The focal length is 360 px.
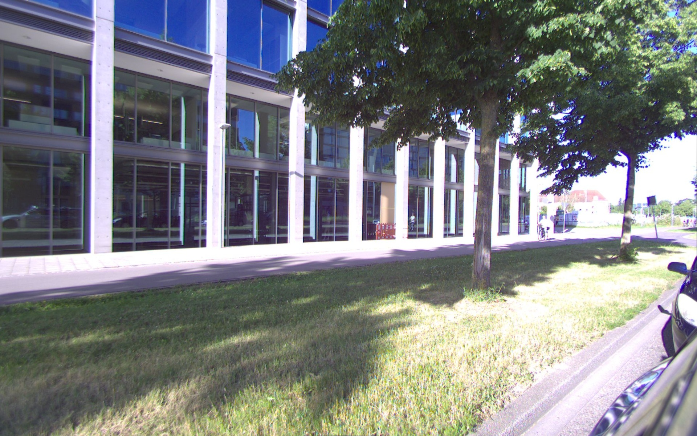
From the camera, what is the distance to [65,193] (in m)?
12.6

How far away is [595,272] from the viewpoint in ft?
29.8

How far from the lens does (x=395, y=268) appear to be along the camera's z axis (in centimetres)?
979

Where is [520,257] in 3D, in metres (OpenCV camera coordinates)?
(6.14, 1.46, 12.51)

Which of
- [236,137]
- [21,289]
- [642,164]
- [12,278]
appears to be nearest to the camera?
[21,289]

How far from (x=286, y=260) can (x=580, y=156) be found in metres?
11.3

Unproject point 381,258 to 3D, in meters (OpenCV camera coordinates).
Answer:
(1.26, 1.44, 11.99)

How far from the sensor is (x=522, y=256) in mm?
12671

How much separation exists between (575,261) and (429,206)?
16.9 m

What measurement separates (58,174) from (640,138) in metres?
20.0

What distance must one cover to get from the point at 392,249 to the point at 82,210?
11.6m

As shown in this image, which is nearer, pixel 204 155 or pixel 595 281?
pixel 595 281

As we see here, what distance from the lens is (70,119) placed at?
12589mm

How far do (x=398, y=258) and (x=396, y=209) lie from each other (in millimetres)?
9283

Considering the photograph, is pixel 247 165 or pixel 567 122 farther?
pixel 247 165

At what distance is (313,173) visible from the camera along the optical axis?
763 inches

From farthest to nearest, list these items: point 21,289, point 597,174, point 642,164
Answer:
point 597,174 → point 642,164 → point 21,289

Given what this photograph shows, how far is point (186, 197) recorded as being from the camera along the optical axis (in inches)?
656

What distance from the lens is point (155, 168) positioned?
24422 mm

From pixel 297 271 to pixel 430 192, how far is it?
18.6 meters

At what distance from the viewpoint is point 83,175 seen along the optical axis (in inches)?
508

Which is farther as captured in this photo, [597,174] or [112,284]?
[597,174]

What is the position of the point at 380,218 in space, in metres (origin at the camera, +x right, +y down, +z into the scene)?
(2.31, 0.30, 22.81)
